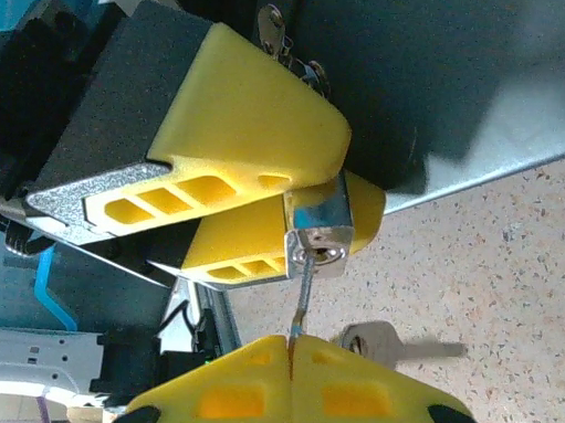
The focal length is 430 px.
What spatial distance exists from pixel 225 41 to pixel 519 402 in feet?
0.669

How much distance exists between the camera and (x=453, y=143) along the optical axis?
0.087 meters

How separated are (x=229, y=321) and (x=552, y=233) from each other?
0.433 metres

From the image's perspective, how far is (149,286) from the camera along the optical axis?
0.850 metres

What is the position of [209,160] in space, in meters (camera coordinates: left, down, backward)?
(0.014, -0.010, -0.084)

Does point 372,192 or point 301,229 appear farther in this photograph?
point 372,192

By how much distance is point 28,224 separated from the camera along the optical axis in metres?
0.114

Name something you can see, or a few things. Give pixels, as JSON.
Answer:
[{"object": "thin key", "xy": [304, 298]}]

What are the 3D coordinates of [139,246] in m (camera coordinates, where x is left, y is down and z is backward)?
(0.048, 0.012, -0.145)

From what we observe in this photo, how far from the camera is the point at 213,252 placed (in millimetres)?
133

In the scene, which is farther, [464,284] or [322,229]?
[464,284]

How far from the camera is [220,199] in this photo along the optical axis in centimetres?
9.7

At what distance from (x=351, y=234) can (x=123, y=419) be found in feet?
0.189

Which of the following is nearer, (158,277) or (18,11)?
(158,277)

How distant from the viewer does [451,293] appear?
0.245 m

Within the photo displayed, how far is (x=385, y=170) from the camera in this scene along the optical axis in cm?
10.9

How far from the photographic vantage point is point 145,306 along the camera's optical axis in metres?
0.868

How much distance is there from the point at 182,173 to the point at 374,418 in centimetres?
5.6
